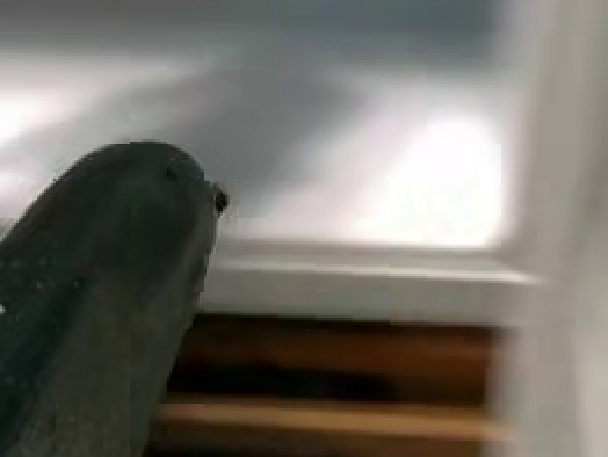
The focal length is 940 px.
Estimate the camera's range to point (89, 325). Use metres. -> 0.072 metres
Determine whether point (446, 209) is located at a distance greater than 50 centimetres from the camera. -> no
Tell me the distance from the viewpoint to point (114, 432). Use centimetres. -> 7.8 centimetres
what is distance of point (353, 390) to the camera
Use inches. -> 12.2 inches
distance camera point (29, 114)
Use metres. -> 0.361 metres
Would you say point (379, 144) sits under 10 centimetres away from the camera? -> no
